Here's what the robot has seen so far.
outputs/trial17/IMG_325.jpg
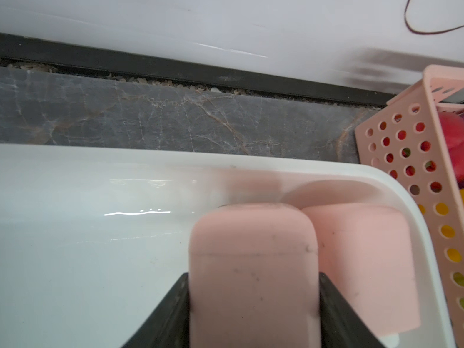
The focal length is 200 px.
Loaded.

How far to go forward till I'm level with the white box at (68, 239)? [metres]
0.035 m or so.
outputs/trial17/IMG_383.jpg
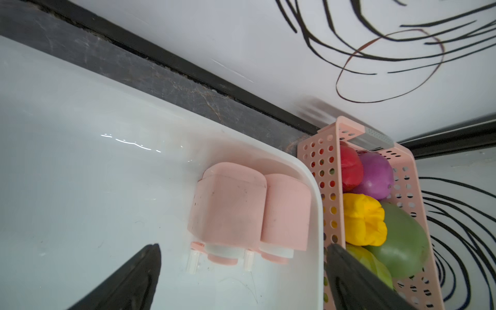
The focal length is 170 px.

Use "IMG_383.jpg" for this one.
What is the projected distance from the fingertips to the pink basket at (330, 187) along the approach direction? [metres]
0.115 m along the approach axis.
